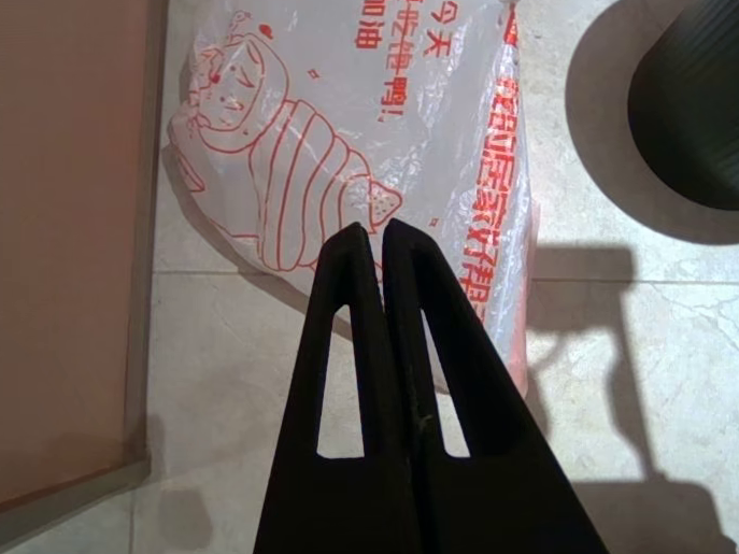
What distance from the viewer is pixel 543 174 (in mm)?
708

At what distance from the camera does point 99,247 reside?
517 millimetres

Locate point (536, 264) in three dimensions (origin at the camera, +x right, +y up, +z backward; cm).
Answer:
(15.6, 1.3, -69.4)

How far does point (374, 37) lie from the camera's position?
1.868 ft

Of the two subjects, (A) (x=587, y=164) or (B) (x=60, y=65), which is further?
(A) (x=587, y=164)

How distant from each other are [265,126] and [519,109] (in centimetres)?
21.5

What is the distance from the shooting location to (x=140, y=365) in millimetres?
626

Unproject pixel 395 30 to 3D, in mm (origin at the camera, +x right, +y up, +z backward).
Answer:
(18, 198, -566)

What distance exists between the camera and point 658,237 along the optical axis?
71.0cm

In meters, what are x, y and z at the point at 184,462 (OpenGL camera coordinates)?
(-0.174, -0.170, -0.635)

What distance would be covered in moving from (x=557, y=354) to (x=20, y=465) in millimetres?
478

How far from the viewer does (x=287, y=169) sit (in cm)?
54.6

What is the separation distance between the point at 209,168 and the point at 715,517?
1.825 ft

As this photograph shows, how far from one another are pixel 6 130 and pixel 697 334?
0.622 metres

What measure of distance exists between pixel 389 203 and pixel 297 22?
17.3 cm

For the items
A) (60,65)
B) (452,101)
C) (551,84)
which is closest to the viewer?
(60,65)

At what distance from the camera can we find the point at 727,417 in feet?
2.257

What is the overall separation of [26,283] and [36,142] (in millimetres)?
84

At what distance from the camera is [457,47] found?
0.559 m

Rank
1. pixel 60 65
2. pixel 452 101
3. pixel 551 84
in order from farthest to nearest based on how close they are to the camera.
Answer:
pixel 551 84
pixel 452 101
pixel 60 65

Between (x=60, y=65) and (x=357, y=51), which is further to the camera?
(x=357, y=51)

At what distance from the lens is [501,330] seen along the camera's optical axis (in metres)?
0.607
